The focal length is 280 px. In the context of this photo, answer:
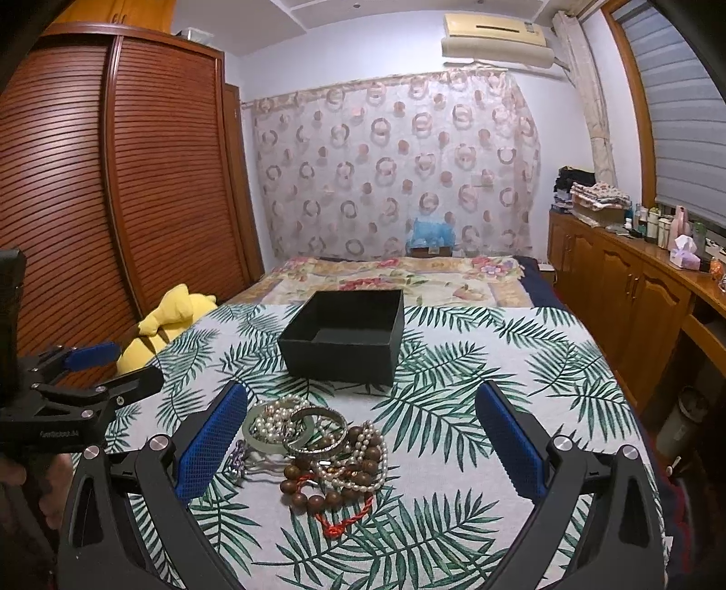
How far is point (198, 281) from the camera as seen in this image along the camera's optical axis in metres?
1.126

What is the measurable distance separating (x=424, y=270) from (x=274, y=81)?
2.099 m

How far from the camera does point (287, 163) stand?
81.49 inches

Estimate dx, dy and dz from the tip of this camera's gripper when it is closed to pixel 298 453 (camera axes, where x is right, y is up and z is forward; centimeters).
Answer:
(-5.2, -8.2, 6.9)

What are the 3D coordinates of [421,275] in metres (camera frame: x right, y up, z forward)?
(0.292, 0.151, 1.343)

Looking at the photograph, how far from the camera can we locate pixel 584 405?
0.209 metres

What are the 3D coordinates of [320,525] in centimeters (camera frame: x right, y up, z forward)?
(-3.2, -16.7, 16.3)

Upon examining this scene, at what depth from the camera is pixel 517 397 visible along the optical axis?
247 millimetres

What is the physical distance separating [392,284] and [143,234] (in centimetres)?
110.4

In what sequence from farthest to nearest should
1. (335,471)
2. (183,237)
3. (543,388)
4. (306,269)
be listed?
1. (306,269)
2. (183,237)
3. (543,388)
4. (335,471)

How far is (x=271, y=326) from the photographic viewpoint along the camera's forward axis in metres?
0.448

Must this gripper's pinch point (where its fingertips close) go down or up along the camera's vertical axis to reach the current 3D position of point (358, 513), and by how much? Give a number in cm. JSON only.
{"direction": "down", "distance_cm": 12.1}

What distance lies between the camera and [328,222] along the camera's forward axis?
7.338ft

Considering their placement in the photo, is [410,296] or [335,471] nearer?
[335,471]

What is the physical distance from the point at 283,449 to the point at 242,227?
4.802 feet

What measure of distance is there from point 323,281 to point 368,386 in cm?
117.1

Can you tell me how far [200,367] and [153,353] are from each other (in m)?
0.400

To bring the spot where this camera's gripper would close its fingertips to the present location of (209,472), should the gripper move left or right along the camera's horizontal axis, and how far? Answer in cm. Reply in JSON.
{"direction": "left", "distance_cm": 5.2}

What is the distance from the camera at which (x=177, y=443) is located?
66mm

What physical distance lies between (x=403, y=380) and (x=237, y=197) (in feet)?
4.718

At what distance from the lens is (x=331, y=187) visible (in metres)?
2.100

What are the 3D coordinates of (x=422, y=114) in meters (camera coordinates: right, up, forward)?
(0.456, 1.436, 1.699)

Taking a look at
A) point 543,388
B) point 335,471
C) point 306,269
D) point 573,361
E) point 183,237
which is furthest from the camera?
point 306,269

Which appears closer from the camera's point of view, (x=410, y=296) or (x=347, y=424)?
(x=347, y=424)

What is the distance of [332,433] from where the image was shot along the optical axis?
247 mm

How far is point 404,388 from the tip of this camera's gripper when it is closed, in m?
0.175

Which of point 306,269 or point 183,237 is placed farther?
point 306,269
